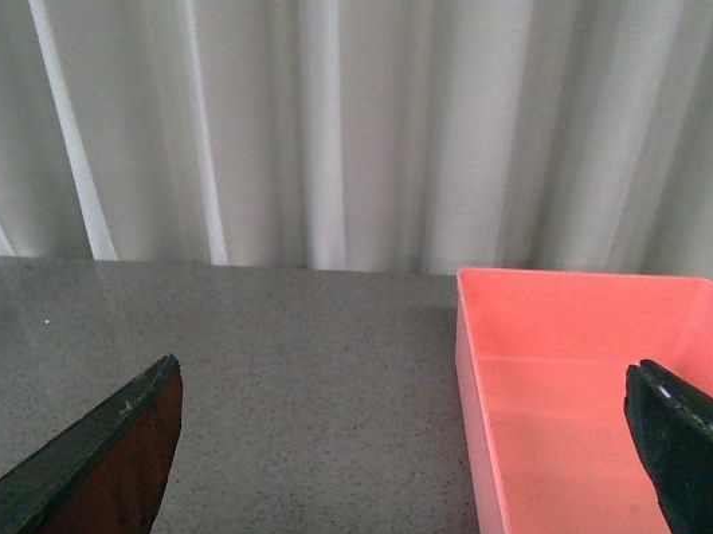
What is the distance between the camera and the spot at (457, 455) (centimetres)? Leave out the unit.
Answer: 45.1
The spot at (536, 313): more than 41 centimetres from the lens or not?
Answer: yes
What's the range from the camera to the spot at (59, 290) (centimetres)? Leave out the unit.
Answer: 66.7
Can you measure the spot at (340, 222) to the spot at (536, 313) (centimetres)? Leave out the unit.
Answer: 26.5
